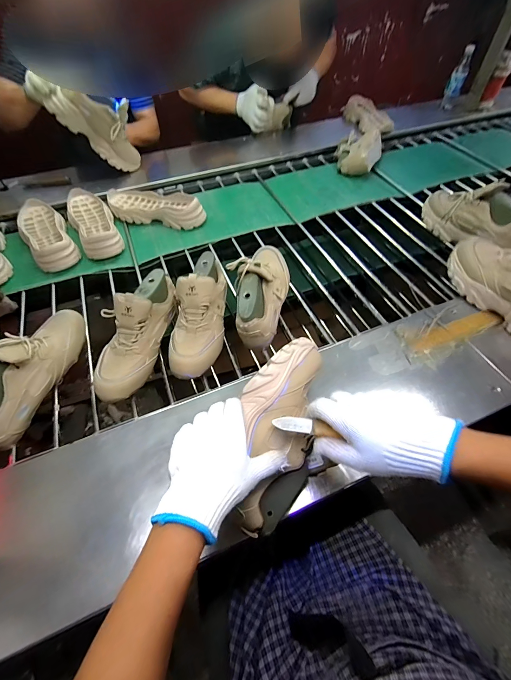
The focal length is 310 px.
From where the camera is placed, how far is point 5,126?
103.9 centimetres

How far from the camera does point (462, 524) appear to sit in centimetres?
103.1

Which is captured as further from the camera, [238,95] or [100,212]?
[238,95]

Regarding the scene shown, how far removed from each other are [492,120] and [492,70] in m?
0.203

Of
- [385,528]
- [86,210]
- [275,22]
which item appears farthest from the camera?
[275,22]

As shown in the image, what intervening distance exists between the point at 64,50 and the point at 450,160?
1.481 metres

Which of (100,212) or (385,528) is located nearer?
(385,528)

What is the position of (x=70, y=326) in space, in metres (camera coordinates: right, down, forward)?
(-0.373, -0.028, 0.619)

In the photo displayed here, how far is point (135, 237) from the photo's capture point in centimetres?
89.6

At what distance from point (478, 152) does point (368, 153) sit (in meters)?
0.591

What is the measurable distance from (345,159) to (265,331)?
0.814 m

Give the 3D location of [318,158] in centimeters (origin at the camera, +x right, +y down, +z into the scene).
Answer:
(24.0, -69.6, 117.6)

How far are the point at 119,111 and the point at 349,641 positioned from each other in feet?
4.284

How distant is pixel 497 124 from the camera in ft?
4.537

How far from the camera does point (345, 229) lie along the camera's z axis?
935 millimetres

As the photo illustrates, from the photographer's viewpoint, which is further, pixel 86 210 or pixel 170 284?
pixel 86 210

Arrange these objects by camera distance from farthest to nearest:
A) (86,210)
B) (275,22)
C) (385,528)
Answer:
1. (275,22)
2. (86,210)
3. (385,528)

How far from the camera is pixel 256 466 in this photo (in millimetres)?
378

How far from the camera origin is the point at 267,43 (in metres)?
1.089

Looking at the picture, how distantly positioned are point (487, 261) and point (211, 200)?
2.562ft

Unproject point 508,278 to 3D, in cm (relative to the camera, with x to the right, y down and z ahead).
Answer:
(50.1, -12.2, 60.8)

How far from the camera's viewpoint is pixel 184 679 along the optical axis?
790 mm

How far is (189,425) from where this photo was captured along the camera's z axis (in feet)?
1.330
